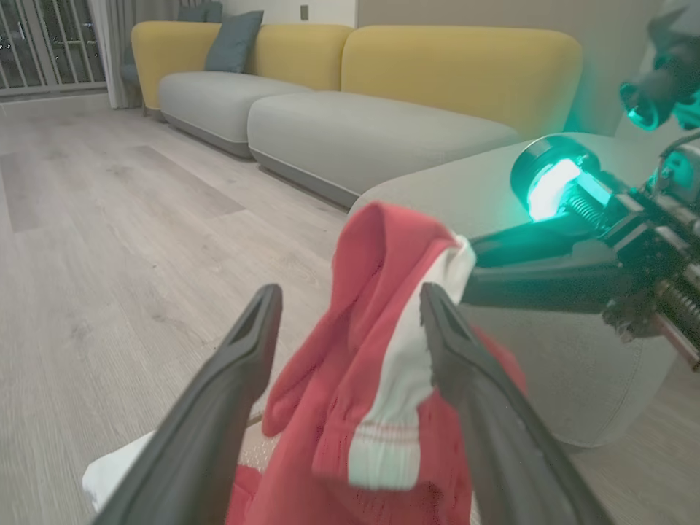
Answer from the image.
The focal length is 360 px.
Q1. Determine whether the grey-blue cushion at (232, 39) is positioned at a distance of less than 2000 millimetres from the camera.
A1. No.

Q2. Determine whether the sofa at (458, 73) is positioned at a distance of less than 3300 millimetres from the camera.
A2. Yes.

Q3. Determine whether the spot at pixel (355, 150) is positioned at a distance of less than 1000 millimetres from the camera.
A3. No.

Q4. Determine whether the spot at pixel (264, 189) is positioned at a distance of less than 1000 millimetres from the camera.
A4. No.

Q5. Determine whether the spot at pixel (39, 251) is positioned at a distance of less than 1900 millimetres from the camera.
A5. Yes.

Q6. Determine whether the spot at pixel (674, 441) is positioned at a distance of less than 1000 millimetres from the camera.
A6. Yes.

